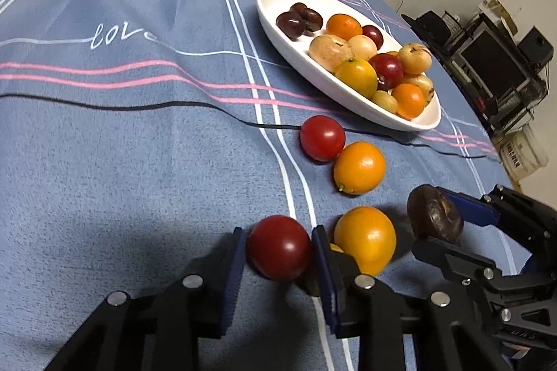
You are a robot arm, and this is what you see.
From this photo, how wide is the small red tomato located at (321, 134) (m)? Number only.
0.031
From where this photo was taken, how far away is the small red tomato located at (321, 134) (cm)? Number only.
16.5
